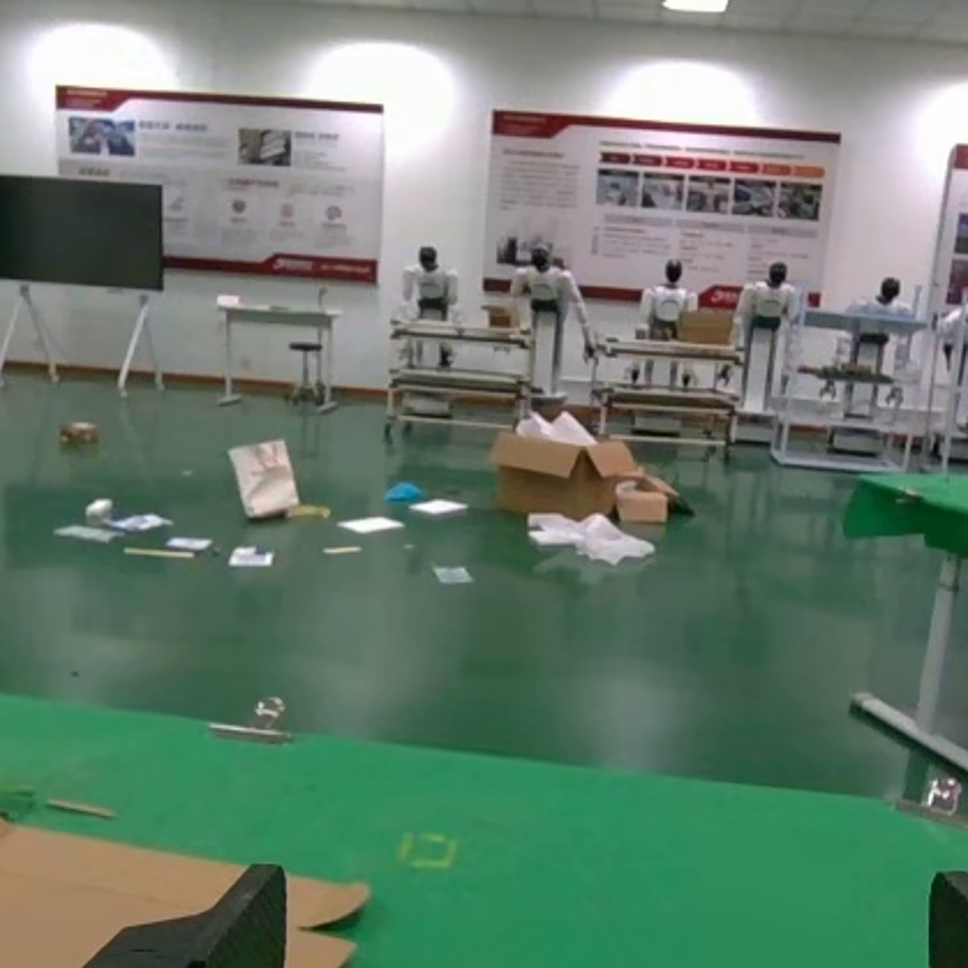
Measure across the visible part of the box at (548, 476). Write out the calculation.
Real span ≈ 58.4 cm
Edges: (501, 472), (616, 482)
Span in pixels = √((616 - 501)² + (482 - 472)²) = 115 px
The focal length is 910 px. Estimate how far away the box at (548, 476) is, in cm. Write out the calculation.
Distance from the camera = focal length × real span / span in pixels = 910 × 58.4 / 115 = 462.1 cm
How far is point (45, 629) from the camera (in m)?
2.93
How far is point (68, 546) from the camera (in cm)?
371.1
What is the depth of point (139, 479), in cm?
478.0
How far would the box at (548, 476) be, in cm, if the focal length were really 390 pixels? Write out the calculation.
Distance from the camera = focal length × real span / span in pixels = 390 × 58.4 / 115 = 198.1 cm
